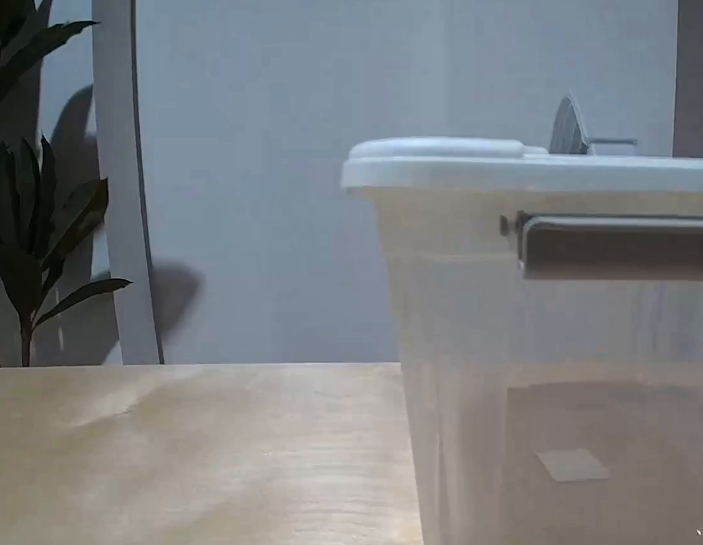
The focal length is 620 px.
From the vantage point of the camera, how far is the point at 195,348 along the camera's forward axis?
5.798 ft

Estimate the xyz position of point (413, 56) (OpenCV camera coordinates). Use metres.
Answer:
(0.142, -0.532, 1.586)

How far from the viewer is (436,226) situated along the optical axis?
0.634ft

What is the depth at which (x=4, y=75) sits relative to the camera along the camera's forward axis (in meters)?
1.374

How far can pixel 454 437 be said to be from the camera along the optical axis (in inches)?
8.40

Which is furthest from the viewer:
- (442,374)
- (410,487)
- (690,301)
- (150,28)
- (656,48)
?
(150,28)

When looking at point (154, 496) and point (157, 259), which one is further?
point (157, 259)

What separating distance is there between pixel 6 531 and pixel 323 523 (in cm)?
17.4

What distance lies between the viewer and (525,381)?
202 mm

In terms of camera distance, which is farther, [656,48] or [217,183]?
[217,183]

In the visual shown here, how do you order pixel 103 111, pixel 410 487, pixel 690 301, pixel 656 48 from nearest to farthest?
pixel 690 301, pixel 410 487, pixel 656 48, pixel 103 111

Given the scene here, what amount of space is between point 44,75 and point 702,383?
5.489 ft

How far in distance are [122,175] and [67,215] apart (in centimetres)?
22.5

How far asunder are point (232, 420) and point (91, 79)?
1.269 meters

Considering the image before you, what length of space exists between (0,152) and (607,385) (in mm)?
1504

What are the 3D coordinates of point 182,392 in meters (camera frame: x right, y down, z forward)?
(-0.161, 0.108, 0.599)

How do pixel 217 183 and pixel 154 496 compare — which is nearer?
pixel 154 496

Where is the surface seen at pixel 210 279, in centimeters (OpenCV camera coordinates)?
(-37.7, 1.3, 174.0)

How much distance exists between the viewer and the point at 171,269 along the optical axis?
69.17 inches

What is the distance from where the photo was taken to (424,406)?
21.7 centimetres

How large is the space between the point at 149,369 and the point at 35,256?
0.939 metres

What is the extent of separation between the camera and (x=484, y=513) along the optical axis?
219 mm

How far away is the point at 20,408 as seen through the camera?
573 millimetres
